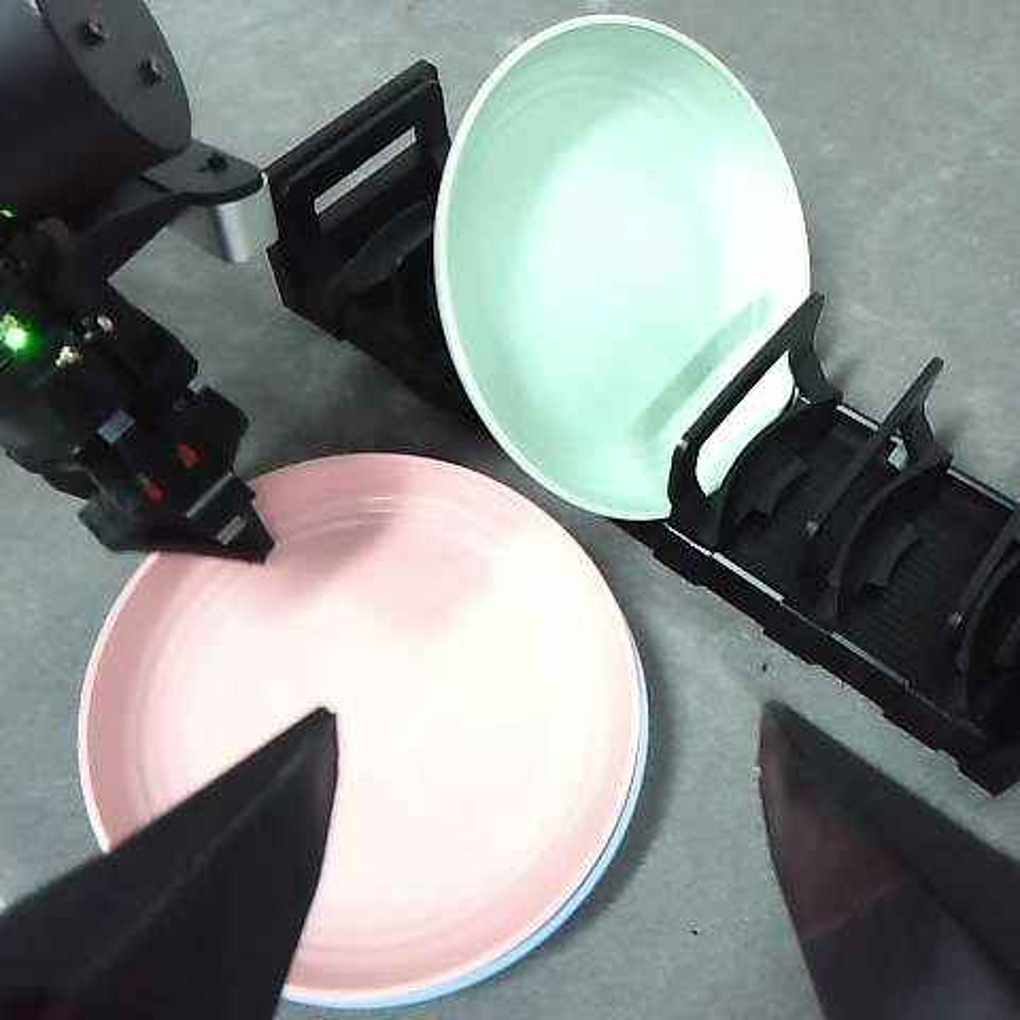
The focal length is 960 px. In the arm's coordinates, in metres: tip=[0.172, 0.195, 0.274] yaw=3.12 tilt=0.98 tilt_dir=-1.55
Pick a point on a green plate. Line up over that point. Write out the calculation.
Green plate: pixel (619, 249)
Going straight down, the gripper lands at: (580, 1015)
Gap right in the image ≈ 0.021 m
Gap up in the image ≈ 0.282 m
Image right, in the arm's axes = (cos(yaw), sin(yaw)) = (cos(3.12), sin(3.12)) = (-1.000, 0.022)
Image up, in the arm's axes = (-sin(yaw), cos(yaw)) = (-0.022, -1.000)
Move = gap right · image right + gap up · image up = 0.021 · (-1.000, 0.022) + 0.282 · (-0.022, -1.000) = (-0.027, -0.282) m
New position = tip + move = (0.172, 0.195) + (-0.027, -0.282) = (0.145, -0.087) m
Distance to move = √((-0.027)² + (-0.282)²) = 0.283 m
Already lined up (within 0.02 m)? 0.283 ≥ 0.02, so no
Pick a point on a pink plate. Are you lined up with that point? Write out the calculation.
Pink plate: pixel (421, 604)
Going straight down, the gripper lands at: (580, 1015)
Gap right in the image ≈ -0.065 m
Gap up in the image ≈ 0.151 m
Image right, in the arm's axes = (cos(yaw), sin(yaw)) = (cos(3.12), sin(3.12)) = (-1.000, 0.022)
Image up, in the arm's axes = (-sin(yaw), cos(yaw)) = (-0.022, -1.000)
Move = gap right · image right + gap up · image up = -0.065 · (-1.000, 0.022) + 0.151 · (-0.022, -1.000) = (0.062, -0.152) m
New position = tip + move = (0.172, 0.195) + (0.062, -0.152) = (0.234, 0.043) m
Distance to move = √(0.062² + (-0.152)²) = 0.164 m
Lined up (within 0.02 m)? 0.164 ≥ 0.02, so no
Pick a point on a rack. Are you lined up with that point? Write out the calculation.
Rack: pixel (846, 536)
Going straight down, the gripper lands at: (580, 1015)
Gap right in the image ≈ 0.112 m
Gap up in the image ≈ 0.173 m
Image right, in the arm's axes = (cos(yaw), sin(yaw)) = (cos(3.12), sin(3.12)) = (-1.000, 0.022)
Image up, in the arm's axes = (-sin(yaw), cos(yaw)) = (-0.022, -1.000)
Move = gap right · image right + gap up · image up = 0.112 · (-1.000, 0.022) + 0.173 · (-0.022, -1.000) = (-0.116, -0.171) m
New position = tip + move = (0.172, 0.195) + (-0.116, -0.171) = (0.056, 0.024) m
Distance to move = √((-0.116)² + (-0.171)²) = 0.207 m
Lined up (within 0.02 m)? 0.207 ≥ 0.02, so no
